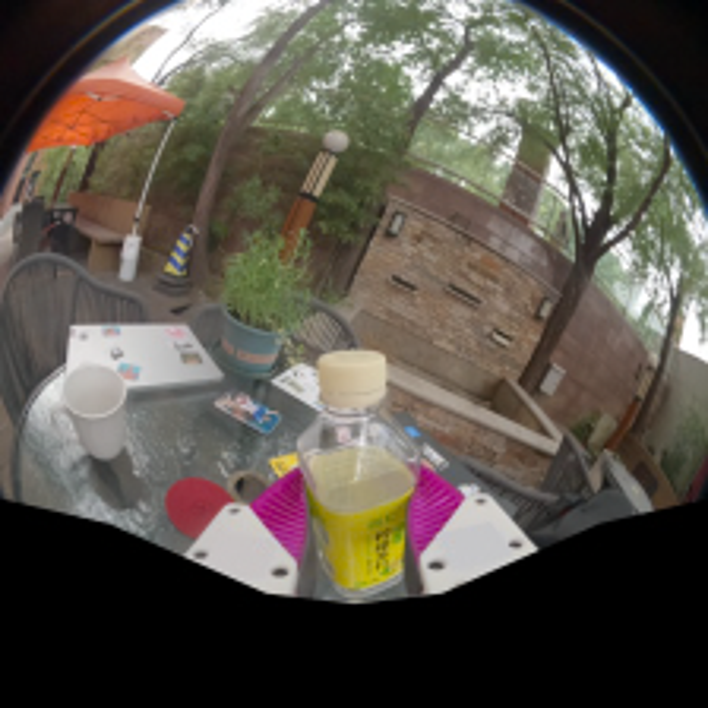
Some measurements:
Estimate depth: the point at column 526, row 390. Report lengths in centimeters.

about 333.7 cm

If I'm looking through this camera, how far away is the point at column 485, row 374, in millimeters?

about 3402 mm

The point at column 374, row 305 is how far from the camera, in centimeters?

about 329.4 cm

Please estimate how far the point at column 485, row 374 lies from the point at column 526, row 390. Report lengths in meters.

about 0.722 m

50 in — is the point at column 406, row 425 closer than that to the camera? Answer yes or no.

yes

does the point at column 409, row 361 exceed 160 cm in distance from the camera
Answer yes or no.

yes

